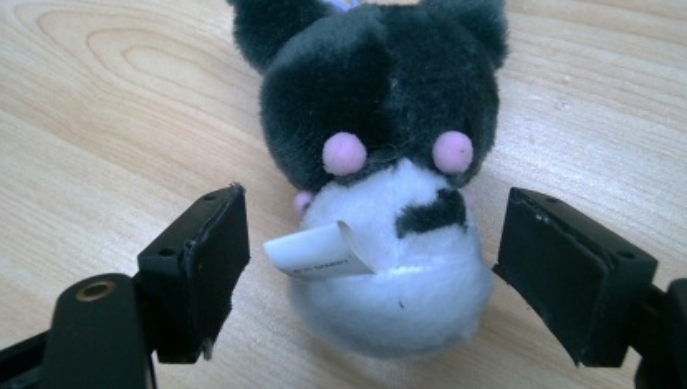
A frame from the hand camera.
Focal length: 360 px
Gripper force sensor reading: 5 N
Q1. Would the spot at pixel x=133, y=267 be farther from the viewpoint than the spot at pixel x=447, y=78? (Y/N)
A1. Y.

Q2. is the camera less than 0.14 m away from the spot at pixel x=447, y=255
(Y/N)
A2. Y.

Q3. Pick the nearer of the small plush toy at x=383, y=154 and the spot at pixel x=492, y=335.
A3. small plush toy at x=383, y=154

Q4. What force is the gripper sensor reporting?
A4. 5 N

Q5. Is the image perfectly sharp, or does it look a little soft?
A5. The image looks a little soft and grainy.

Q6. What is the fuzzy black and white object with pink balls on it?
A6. A plush toy

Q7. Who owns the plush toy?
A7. Can't tell from the photo

